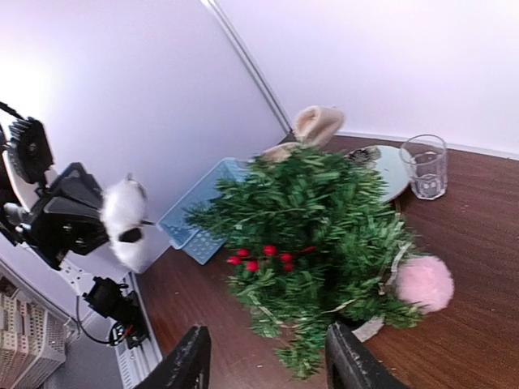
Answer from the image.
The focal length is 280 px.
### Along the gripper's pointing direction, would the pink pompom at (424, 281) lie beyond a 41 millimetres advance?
Yes.

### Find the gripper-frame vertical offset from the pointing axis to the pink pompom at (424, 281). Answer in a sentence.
Move the gripper 60 millimetres down.

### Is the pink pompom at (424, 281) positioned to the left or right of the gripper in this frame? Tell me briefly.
right

